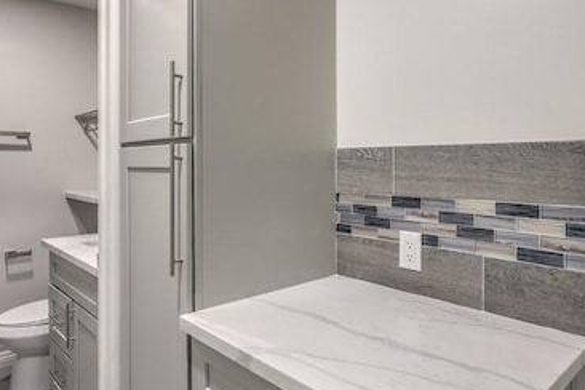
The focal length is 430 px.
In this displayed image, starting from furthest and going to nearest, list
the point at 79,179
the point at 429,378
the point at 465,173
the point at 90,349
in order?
the point at 79,179, the point at 90,349, the point at 465,173, the point at 429,378

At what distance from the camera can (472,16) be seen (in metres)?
1.36

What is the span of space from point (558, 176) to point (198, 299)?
101 cm

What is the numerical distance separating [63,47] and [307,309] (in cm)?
275

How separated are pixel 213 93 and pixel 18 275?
2365 mm

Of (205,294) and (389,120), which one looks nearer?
(205,294)

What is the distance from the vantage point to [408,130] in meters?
1.50

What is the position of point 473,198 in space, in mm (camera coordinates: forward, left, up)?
(1348, -520, -13)

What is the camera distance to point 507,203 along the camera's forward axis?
128cm

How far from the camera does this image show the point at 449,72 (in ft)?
4.60

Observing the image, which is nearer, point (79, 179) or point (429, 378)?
point (429, 378)

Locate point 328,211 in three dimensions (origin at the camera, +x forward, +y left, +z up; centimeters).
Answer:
(165, -12, -6)

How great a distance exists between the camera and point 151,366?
1.37 m

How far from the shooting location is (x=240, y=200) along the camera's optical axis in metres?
1.33

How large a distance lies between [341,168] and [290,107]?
33 centimetres

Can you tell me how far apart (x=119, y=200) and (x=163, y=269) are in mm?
393

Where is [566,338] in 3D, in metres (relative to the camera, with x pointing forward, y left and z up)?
(1.16, -0.66, -0.35)

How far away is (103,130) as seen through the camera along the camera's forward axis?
5.15ft

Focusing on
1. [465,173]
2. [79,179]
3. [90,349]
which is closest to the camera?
[465,173]

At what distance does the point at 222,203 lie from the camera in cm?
128

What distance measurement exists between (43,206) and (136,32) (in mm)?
1949

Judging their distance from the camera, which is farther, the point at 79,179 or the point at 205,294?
the point at 79,179

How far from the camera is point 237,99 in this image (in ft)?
4.31
